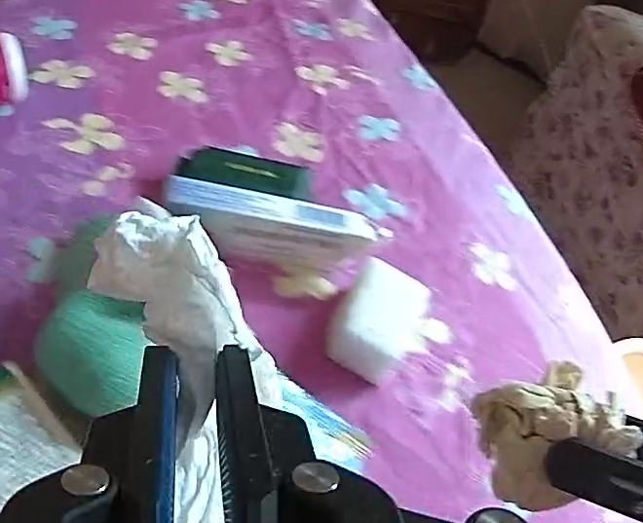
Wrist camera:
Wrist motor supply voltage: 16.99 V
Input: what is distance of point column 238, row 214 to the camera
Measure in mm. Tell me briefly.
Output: Approximately 304 mm.
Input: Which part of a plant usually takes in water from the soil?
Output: The roots
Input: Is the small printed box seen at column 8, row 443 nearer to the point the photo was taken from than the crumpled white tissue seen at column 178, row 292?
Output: No.
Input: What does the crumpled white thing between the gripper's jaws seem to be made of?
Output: It seems to be made of thin, soft paper.
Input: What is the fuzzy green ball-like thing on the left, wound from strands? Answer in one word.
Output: Yarn
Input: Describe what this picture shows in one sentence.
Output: A black gripper holds a crumpled white tissue over a table with a pink and purple flowered cover, with small boxes, a white block and green yarn nearby, while another black gripper at the right holds a crumpled tan item.
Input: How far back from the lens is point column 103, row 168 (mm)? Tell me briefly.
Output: Roughly 348 mm.
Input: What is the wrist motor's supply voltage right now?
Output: The wrist motor's supply voltage is 16.99 V.
